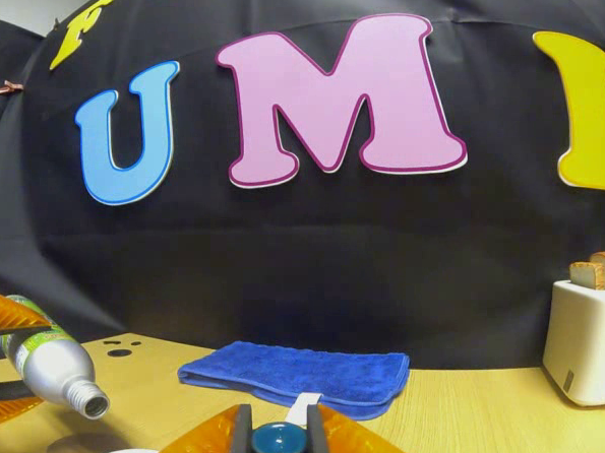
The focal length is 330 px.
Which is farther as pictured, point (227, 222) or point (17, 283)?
point (17, 283)

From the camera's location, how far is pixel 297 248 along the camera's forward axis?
51.1cm

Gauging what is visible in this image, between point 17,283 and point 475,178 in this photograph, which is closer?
point 475,178

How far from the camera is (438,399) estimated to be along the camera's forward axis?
0.35 meters

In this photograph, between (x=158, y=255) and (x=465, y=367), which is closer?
(x=465, y=367)

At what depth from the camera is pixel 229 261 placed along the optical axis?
1.821ft

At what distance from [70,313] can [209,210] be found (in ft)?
1.92

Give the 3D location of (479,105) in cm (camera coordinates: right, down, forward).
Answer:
(25.1, -20.4, 38.6)

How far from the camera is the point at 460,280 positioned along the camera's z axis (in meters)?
0.43

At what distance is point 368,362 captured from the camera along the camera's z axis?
1.496ft

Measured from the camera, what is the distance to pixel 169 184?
0.57 m

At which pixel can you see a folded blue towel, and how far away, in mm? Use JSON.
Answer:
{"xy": [301, 376], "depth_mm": 425}

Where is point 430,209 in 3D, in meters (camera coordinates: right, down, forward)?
(0.180, -0.031, 0.435)

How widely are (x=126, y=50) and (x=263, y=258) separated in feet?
2.10

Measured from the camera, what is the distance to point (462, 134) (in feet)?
1.32

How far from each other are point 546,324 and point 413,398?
0.842 feet

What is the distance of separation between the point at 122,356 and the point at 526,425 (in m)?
0.73

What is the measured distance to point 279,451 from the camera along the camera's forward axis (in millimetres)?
92

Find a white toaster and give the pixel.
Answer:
[601,340]
